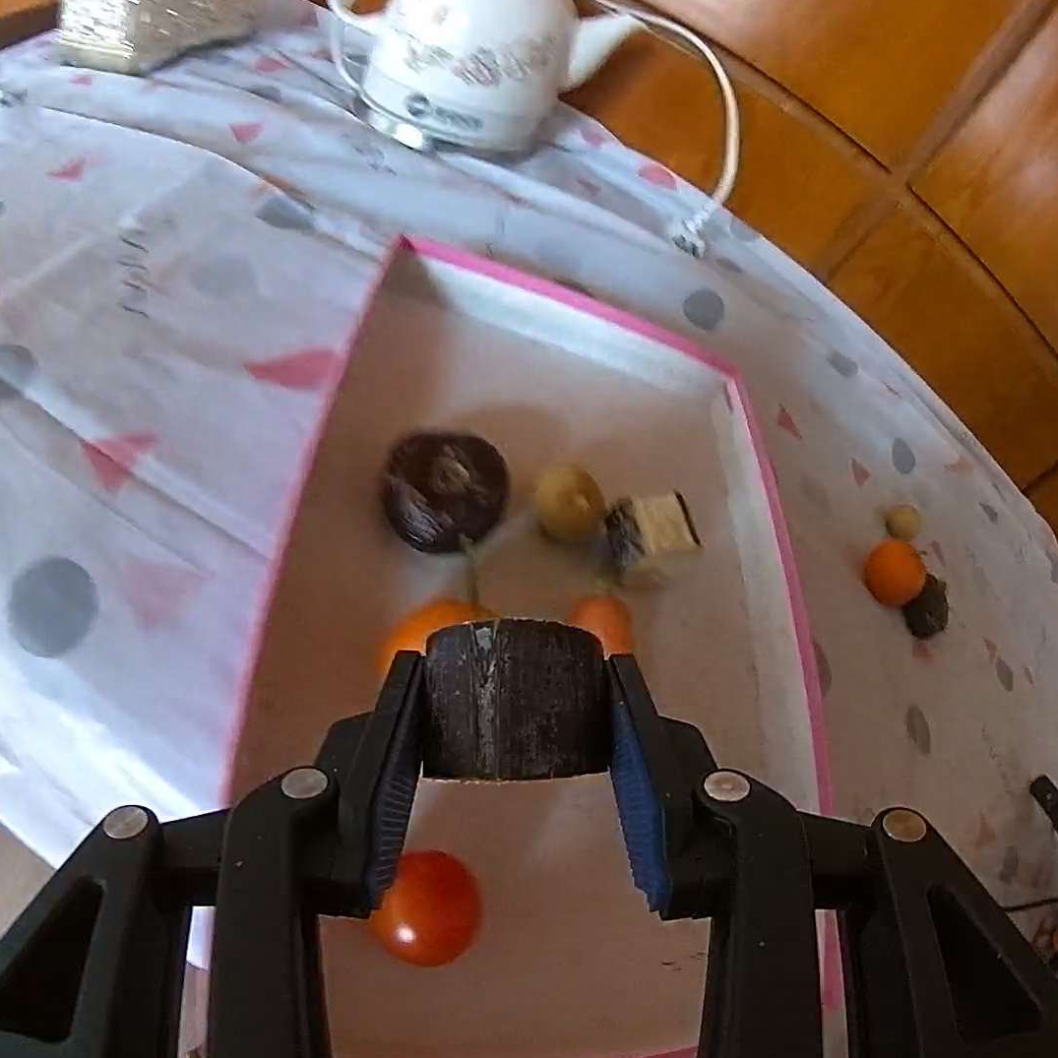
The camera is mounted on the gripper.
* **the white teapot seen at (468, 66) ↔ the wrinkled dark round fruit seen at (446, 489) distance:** 32.3 centimeters.
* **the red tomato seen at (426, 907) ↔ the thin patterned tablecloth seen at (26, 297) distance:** 27.1 centimeters.
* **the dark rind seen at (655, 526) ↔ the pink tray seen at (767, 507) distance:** 7.6 centimeters.
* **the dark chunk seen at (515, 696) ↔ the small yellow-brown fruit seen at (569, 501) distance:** 12.1 centimeters.
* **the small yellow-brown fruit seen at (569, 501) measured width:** 2.5 centimeters.
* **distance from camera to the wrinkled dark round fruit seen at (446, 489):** 18.9 centimeters.
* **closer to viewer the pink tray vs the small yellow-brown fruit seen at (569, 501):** The small yellow-brown fruit.
